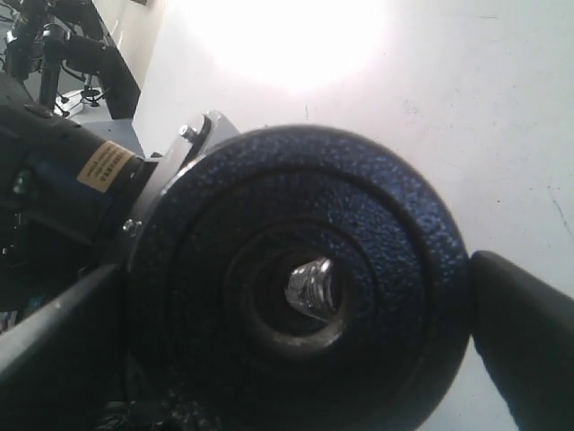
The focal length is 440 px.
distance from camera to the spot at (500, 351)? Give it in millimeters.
About 92mm.
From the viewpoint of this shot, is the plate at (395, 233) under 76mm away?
Nope
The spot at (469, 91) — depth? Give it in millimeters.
About 333mm from the camera.
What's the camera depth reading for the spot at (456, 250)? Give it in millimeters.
Maybe 99mm.
